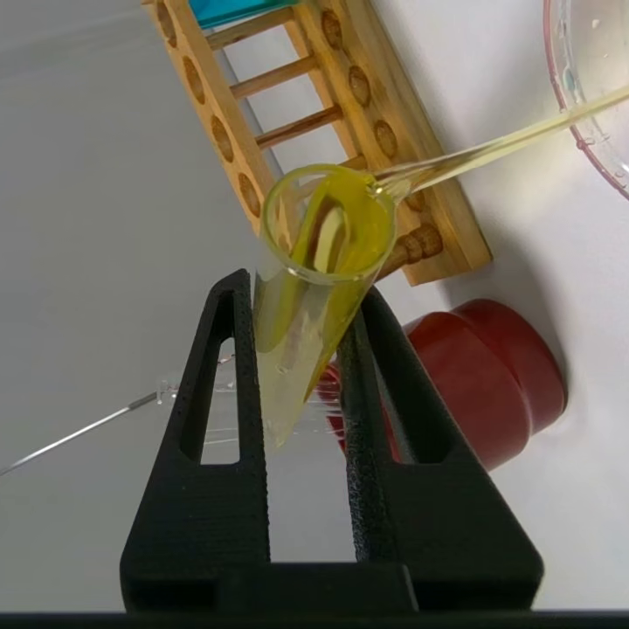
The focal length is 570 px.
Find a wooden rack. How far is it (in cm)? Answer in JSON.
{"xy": [374, 112], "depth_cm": 27.2}
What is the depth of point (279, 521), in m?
0.46
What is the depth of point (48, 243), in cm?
44.4
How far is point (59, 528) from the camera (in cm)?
43.5
